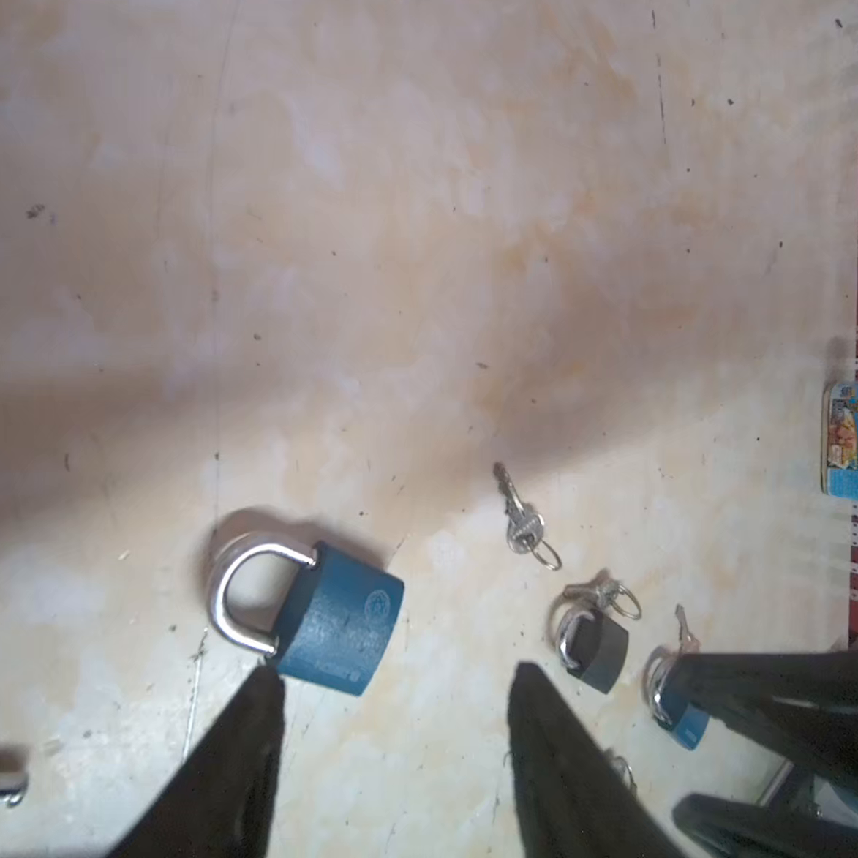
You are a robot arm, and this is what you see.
Which side of the black lock located at (x=592, y=640), left or right from the camera's view, can a gripper come in from sideways with no risk of bumping the big blue lock located at (x=334, y=625)?
a) right
b) left
Answer: a
If the image were rotated 180 degrees, which side of the black lock located at (x=592, y=640) would the big blue lock located at (x=334, y=625) be on, right or left?
a) left
b) right
Answer: b
